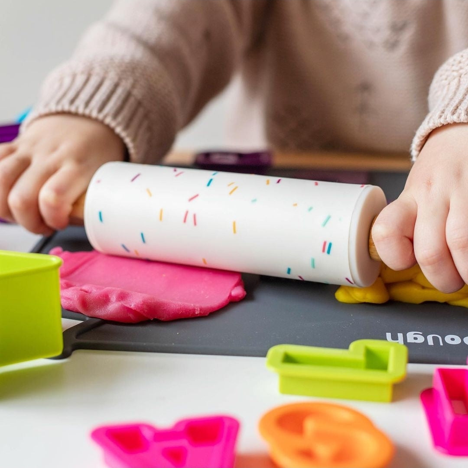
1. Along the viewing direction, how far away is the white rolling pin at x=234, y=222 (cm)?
35.5 centimetres
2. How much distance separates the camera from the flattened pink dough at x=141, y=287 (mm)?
360 millimetres
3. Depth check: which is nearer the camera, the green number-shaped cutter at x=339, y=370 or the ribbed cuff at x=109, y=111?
The green number-shaped cutter
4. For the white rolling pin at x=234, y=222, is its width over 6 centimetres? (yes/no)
No
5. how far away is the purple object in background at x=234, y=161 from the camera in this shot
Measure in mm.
485 millimetres
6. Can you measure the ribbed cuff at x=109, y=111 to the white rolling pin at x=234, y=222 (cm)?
11.3 centimetres
